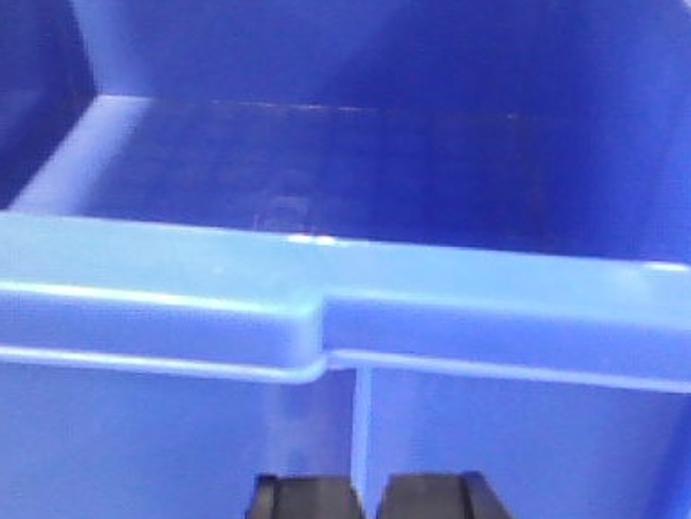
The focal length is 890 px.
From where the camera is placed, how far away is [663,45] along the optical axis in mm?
310

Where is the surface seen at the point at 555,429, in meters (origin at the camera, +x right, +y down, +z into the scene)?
(0.044, 0.036, 0.184)

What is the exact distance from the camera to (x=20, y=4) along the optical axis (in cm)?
52.3

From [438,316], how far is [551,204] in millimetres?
352

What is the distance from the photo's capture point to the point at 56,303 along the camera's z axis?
0.15 metres

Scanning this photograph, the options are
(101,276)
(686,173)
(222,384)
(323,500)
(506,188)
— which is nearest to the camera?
(323,500)

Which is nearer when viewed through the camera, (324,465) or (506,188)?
(324,465)

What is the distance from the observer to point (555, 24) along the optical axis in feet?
1.70

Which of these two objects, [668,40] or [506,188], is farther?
[506,188]

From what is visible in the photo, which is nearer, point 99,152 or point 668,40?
point 668,40

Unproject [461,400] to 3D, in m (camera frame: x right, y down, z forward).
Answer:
(0.024, 0.029, 0.180)

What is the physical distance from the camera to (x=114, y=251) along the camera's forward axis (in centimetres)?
15.8

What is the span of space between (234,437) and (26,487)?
52 mm

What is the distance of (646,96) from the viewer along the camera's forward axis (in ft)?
1.08

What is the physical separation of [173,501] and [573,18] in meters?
0.36

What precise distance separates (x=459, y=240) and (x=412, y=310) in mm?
331

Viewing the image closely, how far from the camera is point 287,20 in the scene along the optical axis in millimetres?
571

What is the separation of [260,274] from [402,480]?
59mm

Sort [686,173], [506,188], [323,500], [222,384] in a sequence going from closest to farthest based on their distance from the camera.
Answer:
[323,500]
[222,384]
[686,173]
[506,188]

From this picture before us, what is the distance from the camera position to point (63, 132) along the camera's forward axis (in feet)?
1.85

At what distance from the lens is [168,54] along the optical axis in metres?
0.59

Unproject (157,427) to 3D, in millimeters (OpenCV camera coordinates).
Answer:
(-39, 35, 186)

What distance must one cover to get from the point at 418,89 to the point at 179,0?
162mm
